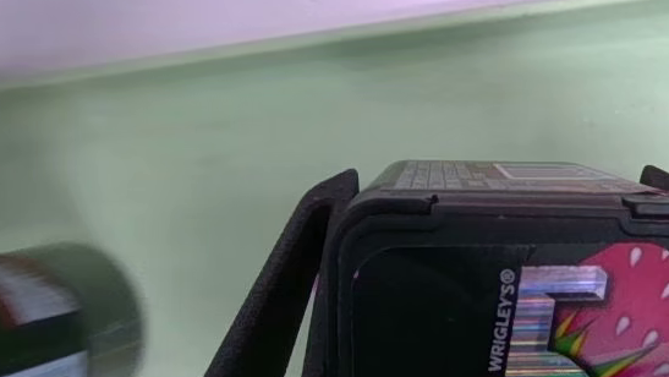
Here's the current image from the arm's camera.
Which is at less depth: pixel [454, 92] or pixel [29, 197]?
Should be pixel [454, 92].
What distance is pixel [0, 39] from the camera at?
23.7 cm or so.
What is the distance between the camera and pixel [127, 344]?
Roughly 21.7 cm.
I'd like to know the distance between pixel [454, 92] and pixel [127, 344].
About 10.9 cm.
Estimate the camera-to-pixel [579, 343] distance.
Estimated at 8.6 cm.
